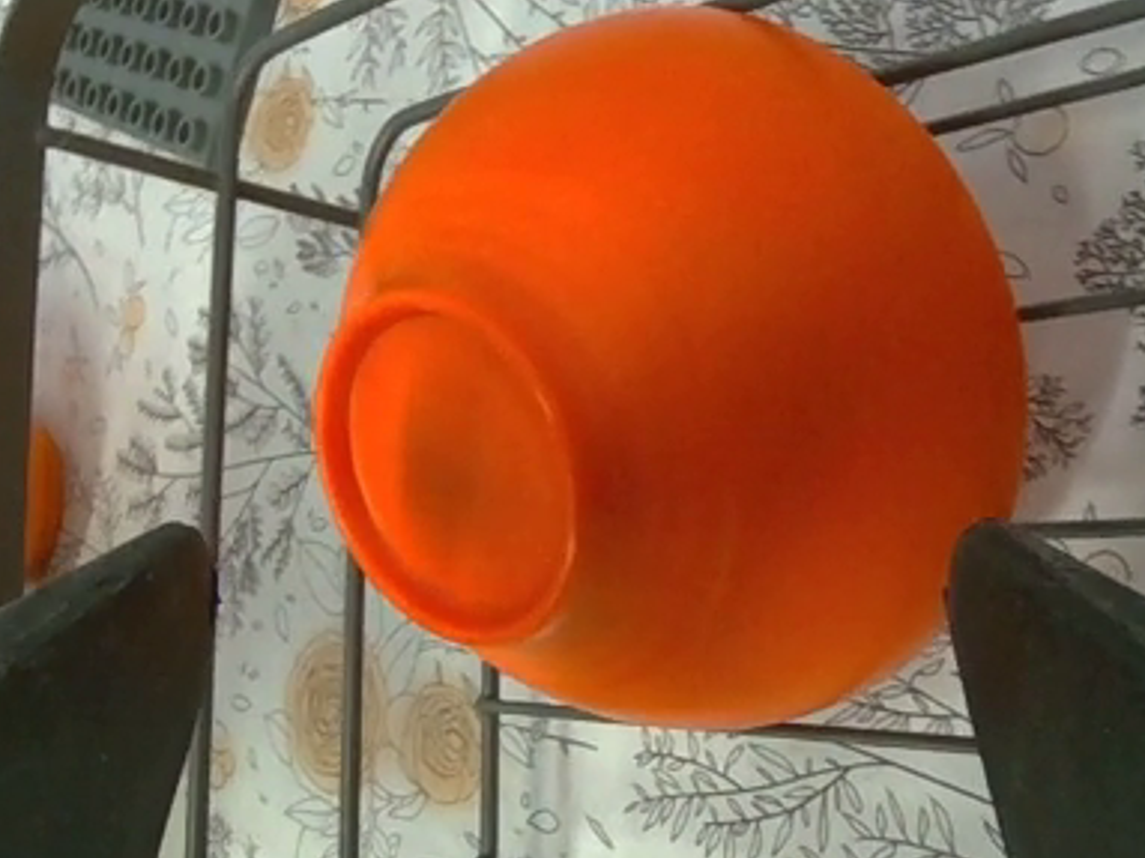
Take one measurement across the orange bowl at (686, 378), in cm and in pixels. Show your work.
Real size ≈ 9.1 cm
Edges: (516, 677), (857, 63)
Apparent size = √((857 − 516)² + (677 − 63)²) = 702 px
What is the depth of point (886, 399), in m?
0.156
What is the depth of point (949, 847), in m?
0.207
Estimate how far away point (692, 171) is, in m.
0.153
